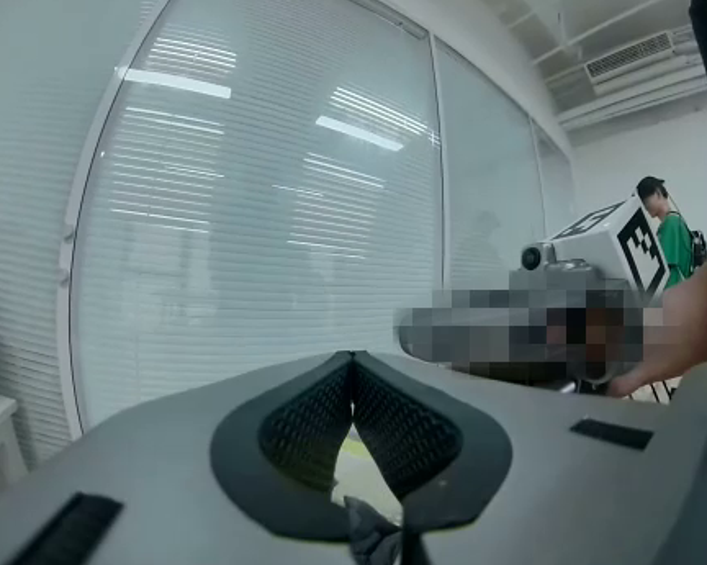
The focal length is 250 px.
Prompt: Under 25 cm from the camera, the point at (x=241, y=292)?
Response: no

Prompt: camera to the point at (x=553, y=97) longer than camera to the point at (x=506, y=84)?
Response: yes

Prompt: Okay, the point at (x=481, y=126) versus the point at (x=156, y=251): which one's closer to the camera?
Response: the point at (x=156, y=251)

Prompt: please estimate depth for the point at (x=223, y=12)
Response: approximately 42.6 cm

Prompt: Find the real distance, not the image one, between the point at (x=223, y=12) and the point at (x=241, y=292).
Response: approximately 87.6 cm

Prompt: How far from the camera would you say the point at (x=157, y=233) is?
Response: approximately 46.9 cm

